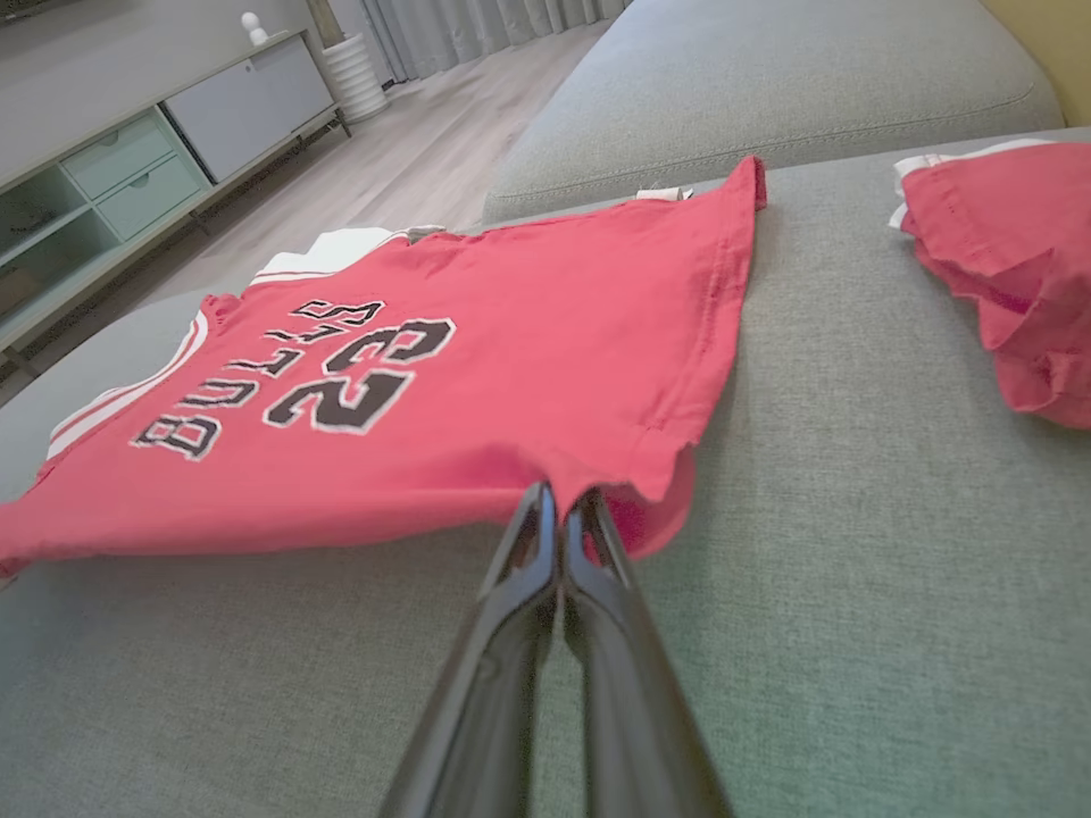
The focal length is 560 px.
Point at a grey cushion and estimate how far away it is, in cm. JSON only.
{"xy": [789, 81], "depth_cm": 51.2}
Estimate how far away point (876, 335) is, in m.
0.22
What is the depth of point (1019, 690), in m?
0.14
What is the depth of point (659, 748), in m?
0.06
